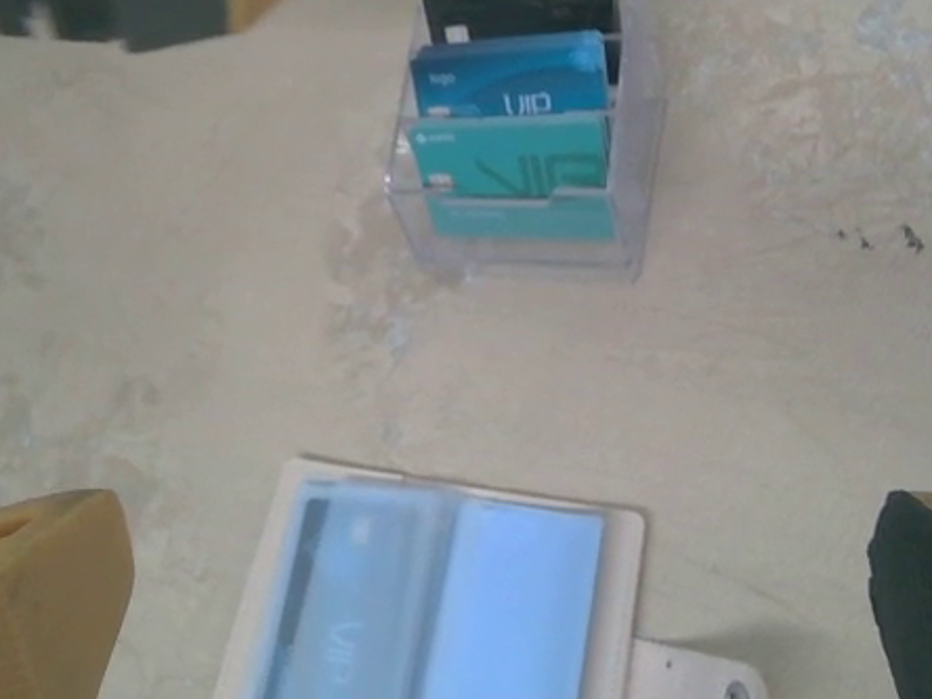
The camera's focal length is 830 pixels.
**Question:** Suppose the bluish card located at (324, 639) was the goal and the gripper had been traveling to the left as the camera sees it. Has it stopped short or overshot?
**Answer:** stopped short

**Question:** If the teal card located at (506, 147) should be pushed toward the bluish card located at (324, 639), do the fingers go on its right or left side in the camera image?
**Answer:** right

